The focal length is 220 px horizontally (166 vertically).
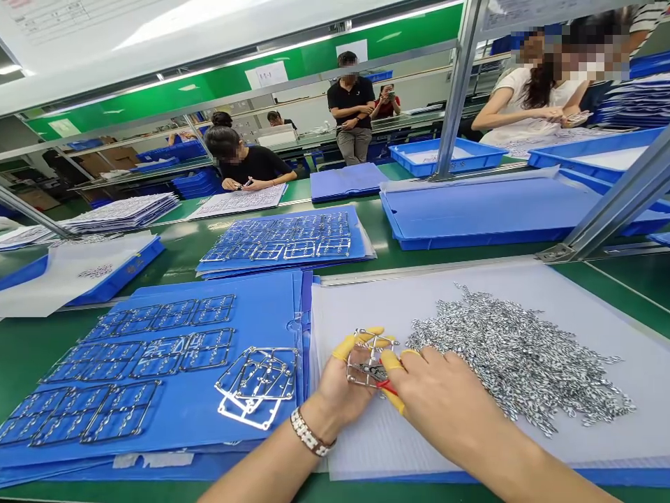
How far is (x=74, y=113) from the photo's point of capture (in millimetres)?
2067

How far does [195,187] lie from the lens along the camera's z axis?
9.246 ft

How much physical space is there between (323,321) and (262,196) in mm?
1001

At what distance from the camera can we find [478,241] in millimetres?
564

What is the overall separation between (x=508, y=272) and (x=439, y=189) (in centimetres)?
42.5

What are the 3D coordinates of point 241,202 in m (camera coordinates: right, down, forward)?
(-0.504, -0.350, 1.107)

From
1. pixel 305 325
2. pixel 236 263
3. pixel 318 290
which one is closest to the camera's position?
pixel 305 325

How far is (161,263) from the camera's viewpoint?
31.77 inches

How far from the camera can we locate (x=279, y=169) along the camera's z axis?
136.5 centimetres

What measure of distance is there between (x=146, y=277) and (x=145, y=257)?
0.102 metres

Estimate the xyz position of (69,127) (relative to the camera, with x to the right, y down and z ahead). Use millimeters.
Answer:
(-2910, -1790, 2039)

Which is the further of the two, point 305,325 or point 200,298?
point 200,298

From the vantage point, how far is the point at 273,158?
127.4cm

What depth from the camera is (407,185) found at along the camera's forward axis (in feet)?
2.608

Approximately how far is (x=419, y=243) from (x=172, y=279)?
2.788 ft

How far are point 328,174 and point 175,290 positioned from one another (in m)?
0.999

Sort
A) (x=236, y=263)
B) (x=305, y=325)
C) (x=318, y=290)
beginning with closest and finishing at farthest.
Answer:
1. (x=305, y=325)
2. (x=318, y=290)
3. (x=236, y=263)

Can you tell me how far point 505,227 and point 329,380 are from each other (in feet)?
1.942

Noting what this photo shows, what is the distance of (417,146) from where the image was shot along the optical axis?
4.334 ft

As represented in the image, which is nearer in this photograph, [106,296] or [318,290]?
[318,290]

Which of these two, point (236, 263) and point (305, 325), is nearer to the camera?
point (305, 325)

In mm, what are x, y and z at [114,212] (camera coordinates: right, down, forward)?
(-1267, -299, 1112)

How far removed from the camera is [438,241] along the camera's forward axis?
1.867 feet
